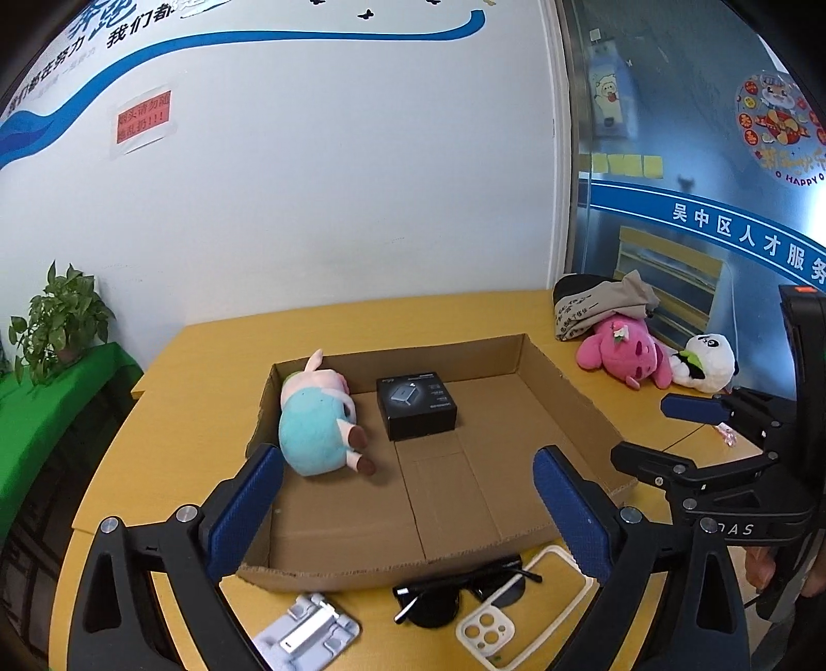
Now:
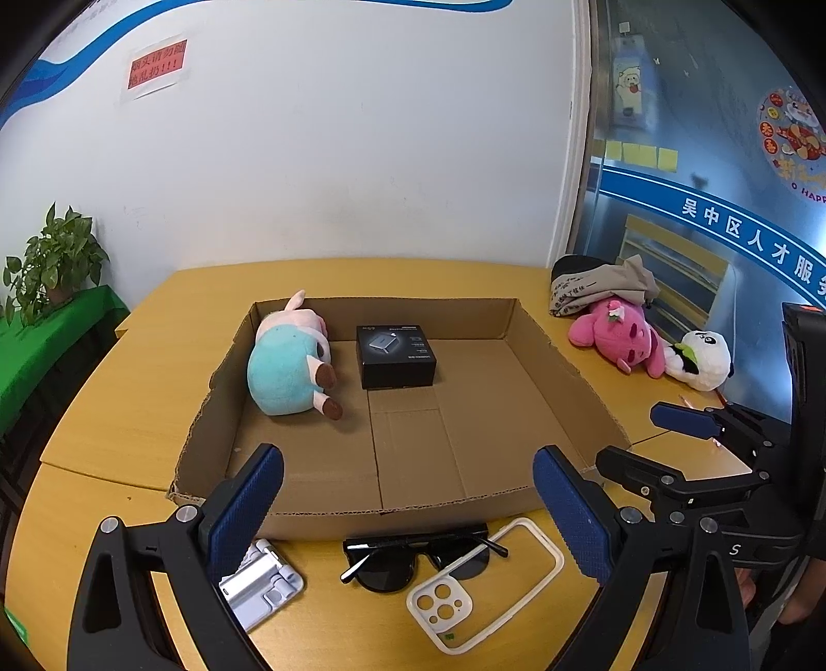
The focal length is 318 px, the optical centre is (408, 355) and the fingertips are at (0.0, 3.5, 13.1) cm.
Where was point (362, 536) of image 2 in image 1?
[409, 581]
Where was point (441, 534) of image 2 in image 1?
[479, 571]
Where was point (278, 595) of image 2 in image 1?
[337, 641]
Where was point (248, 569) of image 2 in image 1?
[307, 621]
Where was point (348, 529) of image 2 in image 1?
[395, 577]
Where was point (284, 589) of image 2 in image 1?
[343, 635]
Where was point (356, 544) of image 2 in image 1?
[404, 589]
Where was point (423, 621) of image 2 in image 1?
[472, 648]
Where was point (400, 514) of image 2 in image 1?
[445, 561]
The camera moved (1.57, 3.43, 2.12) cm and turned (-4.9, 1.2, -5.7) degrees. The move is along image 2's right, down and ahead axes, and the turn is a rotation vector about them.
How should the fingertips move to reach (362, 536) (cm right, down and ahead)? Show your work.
Match in image 1: (409, 581)
Lens distortion: too large to triangulate
Depth ~ 24.2 cm
Right of the camera ~ -4.0 cm
Down from the camera ~ 15.7 cm
Offset = (right, down, depth) - fingertips = (-4.0, 15.7, 24.2) - (0.0, 3.5, 13.1) = (-4.0, 12.2, 11.1) cm
Would closing now pinch that exact spot? no
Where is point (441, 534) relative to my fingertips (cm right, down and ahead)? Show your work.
Match in image 1: (479, 571)
Lens distortion: too large to triangulate
Depth ~ 25.2 cm
Right of the camera ~ 2.9 cm
Down from the camera ~ 16.1 cm
Offset = (right, down, depth) - fingertips = (2.9, 16.1, 25.2) - (0.0, 3.5, 13.1) = (2.9, 12.6, 12.1) cm
Would closing now pinch that exact spot? no
